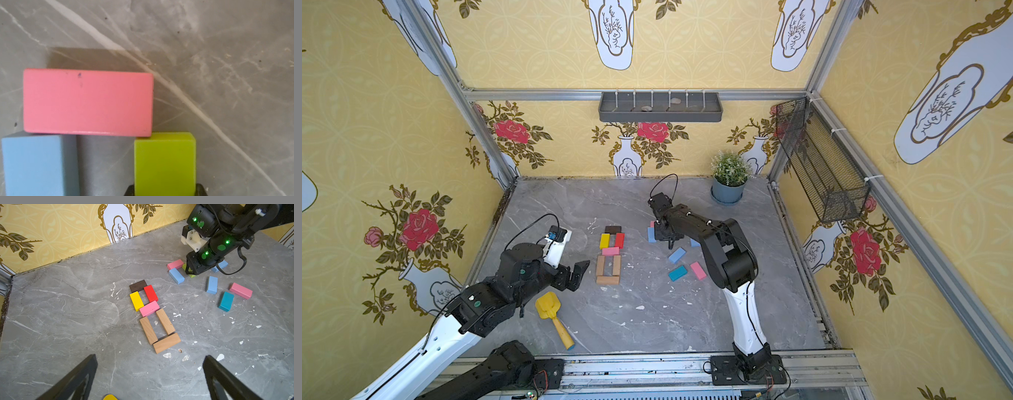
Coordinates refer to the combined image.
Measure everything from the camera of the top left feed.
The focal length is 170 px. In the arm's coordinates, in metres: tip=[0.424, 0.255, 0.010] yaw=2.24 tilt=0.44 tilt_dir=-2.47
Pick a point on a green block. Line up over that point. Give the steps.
Green block: pixel (164, 162)
Where the gripper would land: (162, 194)
Error right in the image ≈ 0.001 m
Error up in the image ≈ 0.022 m
Image right, in the arm's axes = (cos(yaw), sin(yaw)) = (cos(2.24), sin(2.24)) = (-0.620, 0.784)
Image up, in the arm's axes = (-sin(yaw), cos(yaw)) = (-0.784, -0.620)
Move = error right × image right + error up × image up = 0.001 × (-0.620, 0.784) + 0.022 × (-0.784, -0.620) = (-0.018, -0.013) m
Target = tip + move = (0.424, 0.255) + (-0.018, -0.013) = (0.406, 0.242) m
Length of the move = √((-0.018)² + (-0.013)²) = 0.022 m
Lined up before moving (within 0.02 m)? 0.022 ≥ 0.02, so no
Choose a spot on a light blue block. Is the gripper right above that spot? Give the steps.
Light blue block: pixel (39, 189)
Where the gripper would land: (162, 194)
Error right in the image ≈ -0.059 m
Error up in the image ≈ 0.009 m
Image right, in the arm's axes = (cos(yaw), sin(yaw)) = (cos(2.24), sin(2.24)) = (-0.620, 0.784)
Image up, in the arm's axes = (-sin(yaw), cos(yaw)) = (-0.784, -0.620)
Move = error right × image right + error up × image up = -0.059 × (-0.620, 0.784) + 0.009 × (-0.784, -0.620) = (0.030, -0.052) m
Target = tip + move = (0.424, 0.255) + (0.030, -0.052) = (0.454, 0.203) m
Length of the move = √(0.030² + (-0.052)²) = 0.060 m
Lined up (within 0.02 m)? 0.060 ≥ 0.02, so no
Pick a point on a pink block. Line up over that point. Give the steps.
Pink block: pixel (88, 101)
Where the gripper would land: (162, 194)
Error right in the image ≈ -0.035 m
Error up in the image ≈ 0.048 m
Image right, in the arm's axes = (cos(yaw), sin(yaw)) = (cos(2.24), sin(2.24)) = (-0.620, 0.784)
Image up, in the arm's axes = (-sin(yaw), cos(yaw)) = (-0.784, -0.620)
Move = error right × image right + error up × image up = -0.035 × (-0.620, 0.784) + 0.048 × (-0.784, -0.620) = (-0.016, -0.057) m
Target = tip + move = (0.424, 0.255) + (-0.016, -0.057) = (0.408, 0.198) m
Length of the move = √((-0.016)² + (-0.057)²) = 0.059 m
Lined up before moving (within 0.02 m)? 0.059 ≥ 0.02, so no
